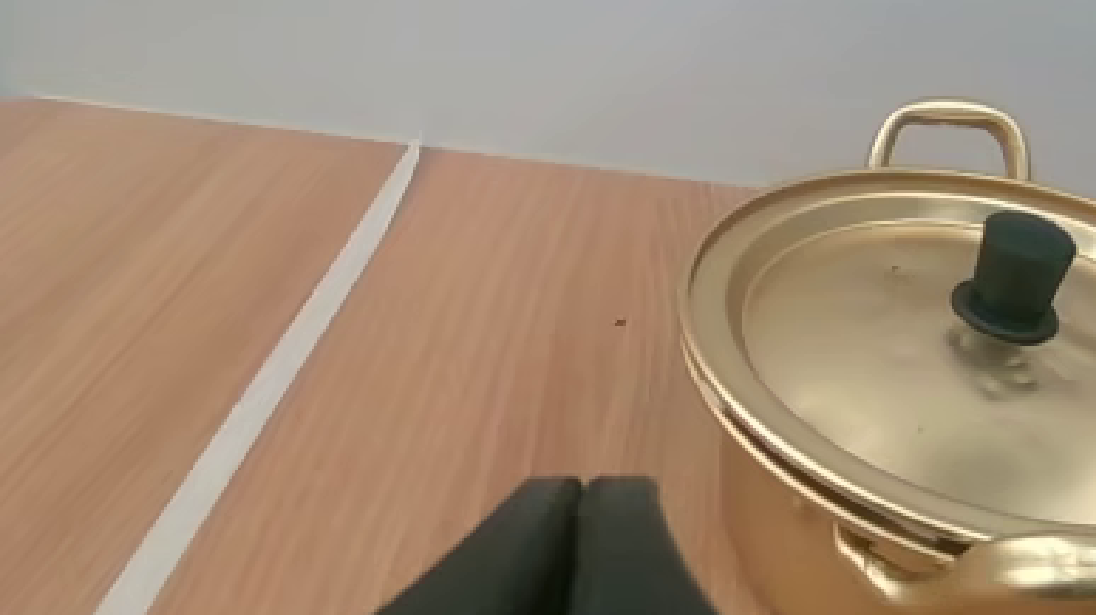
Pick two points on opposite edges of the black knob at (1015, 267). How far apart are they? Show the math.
Real size ≈ 3.4 cm
Edge pixels: (998, 339), (1030, 212)
Size in pixels = √((1030 − 998)² + (339 − 212)²) = 131 px
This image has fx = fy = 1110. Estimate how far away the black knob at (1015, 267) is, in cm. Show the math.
Distance = focal length × real size / size in pixels = 1110 × 3.4 / 131 = 28.8 cm
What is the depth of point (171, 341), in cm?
36.4
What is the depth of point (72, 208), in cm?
42.6
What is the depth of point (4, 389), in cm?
33.4
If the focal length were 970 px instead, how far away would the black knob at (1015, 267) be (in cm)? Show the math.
Distance = focal length × real size / size in pixels = 970 × 3.4 / 131 = 25.2 cm
